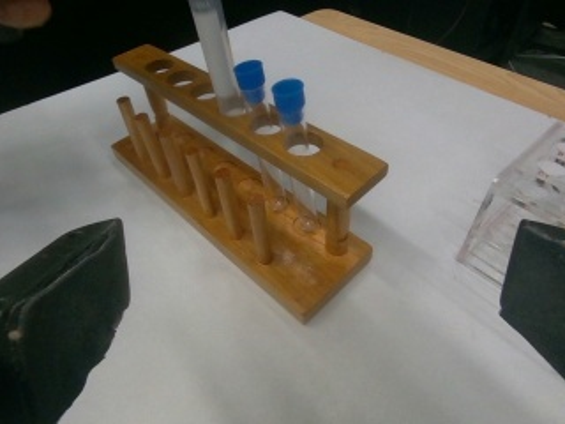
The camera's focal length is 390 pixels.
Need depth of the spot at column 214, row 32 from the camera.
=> 206 millimeters.
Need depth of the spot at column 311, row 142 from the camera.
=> 228 millimeters.
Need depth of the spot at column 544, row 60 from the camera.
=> 1624 millimeters.
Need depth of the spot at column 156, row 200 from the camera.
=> 317 millimeters.
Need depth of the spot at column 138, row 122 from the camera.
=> 270 millimeters.
